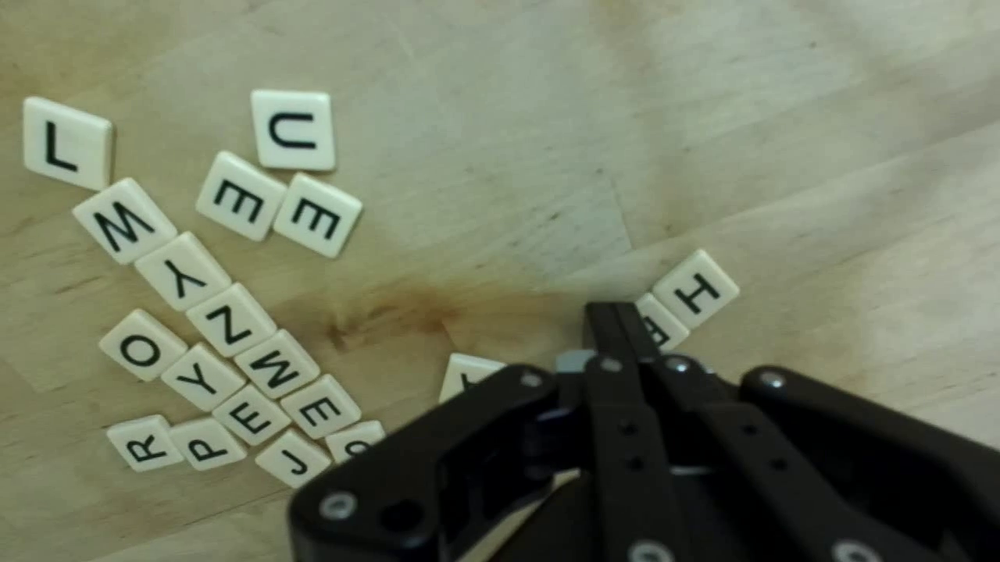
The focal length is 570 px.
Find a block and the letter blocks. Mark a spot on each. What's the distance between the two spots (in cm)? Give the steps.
Block: pixel (667, 325), depth ≈ 17.5 cm
Letter blocks: pixel (233, 320), depth ≈ 16.7 cm
Gap in the image plane ≈ 12.9 cm
Depth gap = 17.5 - 16.7 = 0.8 cm
Total distance = √(gap in the image plane² + depth gap²) = √(12.9² + 0.8²) = 12.9 cm
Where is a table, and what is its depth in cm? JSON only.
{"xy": [819, 118], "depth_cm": 14.9}
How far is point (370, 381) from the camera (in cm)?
18.4
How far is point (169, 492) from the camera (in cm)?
20.4
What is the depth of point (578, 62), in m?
0.141
